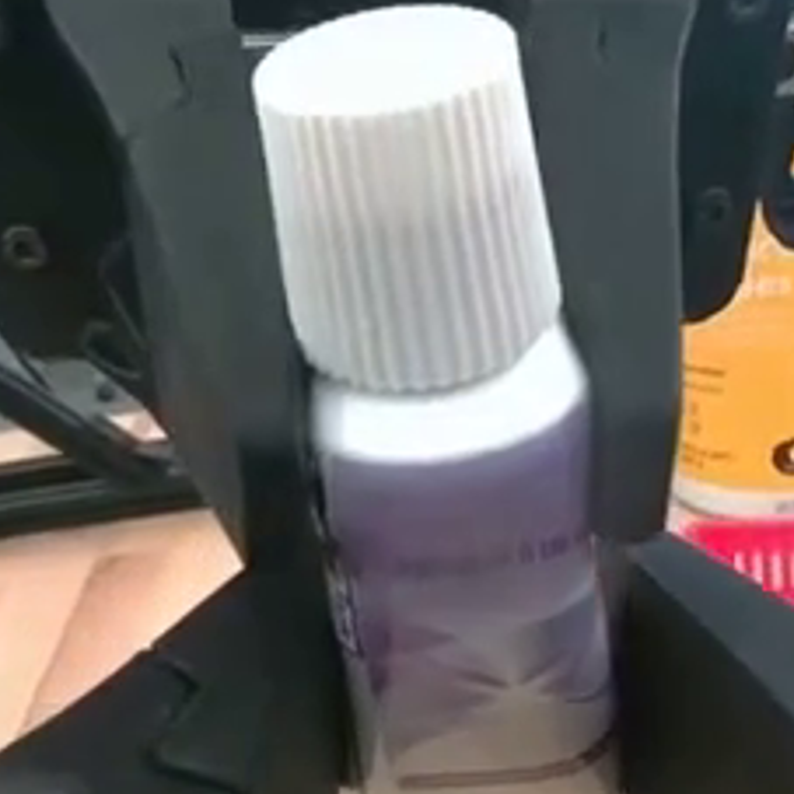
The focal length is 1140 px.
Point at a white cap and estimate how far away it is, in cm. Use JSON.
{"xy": [393, 110], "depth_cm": 6.5}
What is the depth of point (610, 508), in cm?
7.6
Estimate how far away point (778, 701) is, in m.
0.07
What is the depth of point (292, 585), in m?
0.08
